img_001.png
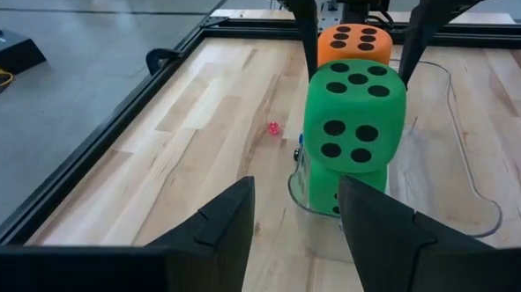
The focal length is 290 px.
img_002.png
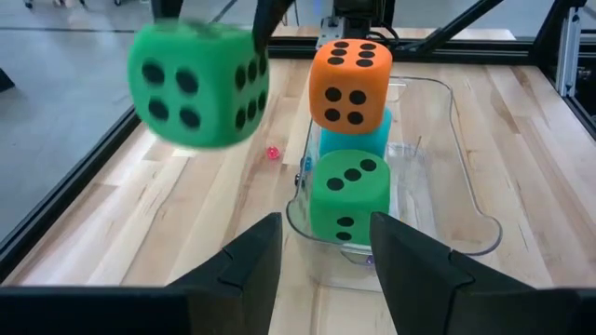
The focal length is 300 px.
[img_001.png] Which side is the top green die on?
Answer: Right
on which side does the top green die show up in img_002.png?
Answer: Left
